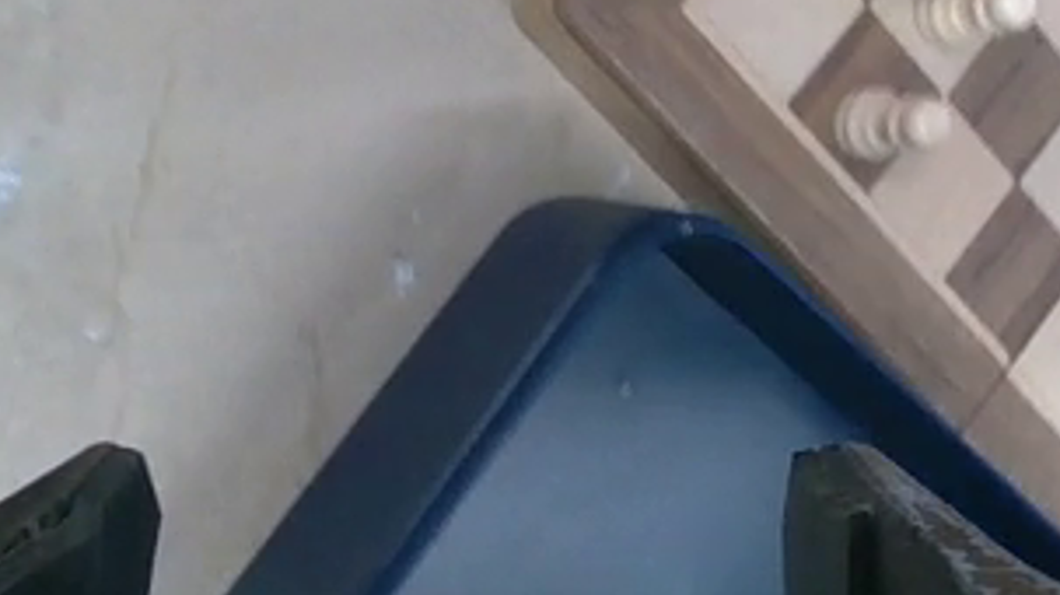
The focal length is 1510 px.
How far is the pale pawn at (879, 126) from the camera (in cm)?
35.1
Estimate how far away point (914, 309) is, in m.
0.346
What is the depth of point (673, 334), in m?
0.347
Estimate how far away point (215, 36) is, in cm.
30.2
